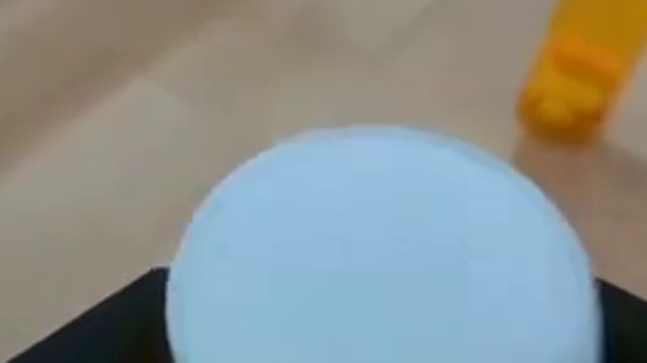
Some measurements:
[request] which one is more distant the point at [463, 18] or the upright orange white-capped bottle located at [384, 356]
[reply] The point at [463, 18] is farther.
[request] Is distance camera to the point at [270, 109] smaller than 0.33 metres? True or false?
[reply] True
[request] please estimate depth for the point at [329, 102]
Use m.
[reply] I'd say 0.198 metres.
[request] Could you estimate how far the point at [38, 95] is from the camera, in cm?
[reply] Looks like 18.6 centimetres.
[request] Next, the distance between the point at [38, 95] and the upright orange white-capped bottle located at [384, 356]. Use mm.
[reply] Around 134 millimetres, point to point.
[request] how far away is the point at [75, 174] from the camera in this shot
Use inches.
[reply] The depth is 6.8 inches.
